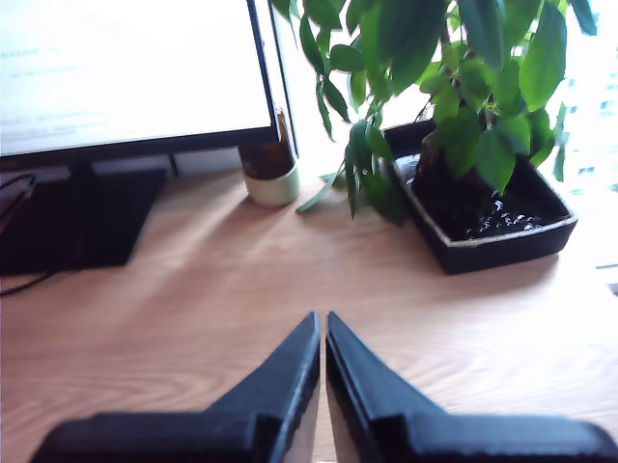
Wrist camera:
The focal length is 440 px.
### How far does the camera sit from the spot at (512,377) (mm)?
approx. 317 millimeters

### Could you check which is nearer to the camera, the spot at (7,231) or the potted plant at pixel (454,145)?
the potted plant at pixel (454,145)

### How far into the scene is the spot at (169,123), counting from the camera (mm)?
approx. 399 millimeters

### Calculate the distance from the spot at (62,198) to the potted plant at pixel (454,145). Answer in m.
approx. 0.477 meters

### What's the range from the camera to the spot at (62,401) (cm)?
approx. 34.9 centimeters

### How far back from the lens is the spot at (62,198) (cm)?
approx. 55.8 centimeters

